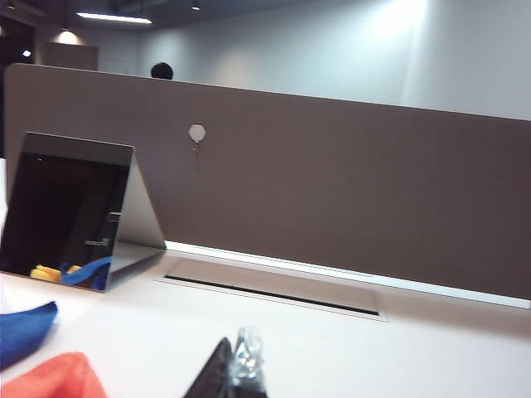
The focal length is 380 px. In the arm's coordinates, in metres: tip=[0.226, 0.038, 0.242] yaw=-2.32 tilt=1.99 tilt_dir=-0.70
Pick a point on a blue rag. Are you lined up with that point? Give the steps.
Blue rag: at (25, 329)
Where the gripper would land if lowered straight down: below the image
Error right in the image ≈ -0.253 m
Error up in the image ≈ 0.310 m
Image right, in the arm's axes = (cos(yaw), sin(yaw)) = (cos(-2.32), sin(-2.32)) = (-0.681, -0.732)
Image up, in the arm's axes = (-sin(yaw), cos(yaw)) = (0.732, -0.681)
Move = error right * image right + error up * image up = -0.253 * (-0.681, -0.732) + 0.310 * (0.732, -0.681) = (0.399, -0.026) m
Target = tip + move = (0.226, 0.038) + (0.399, -0.026) = (0.625, 0.012) m
Length of the move = sqrt(0.399^2 + (-0.026)^2) = 0.400 m
Lined up (within 0.02 m)? 0.400 >= 0.02, so no
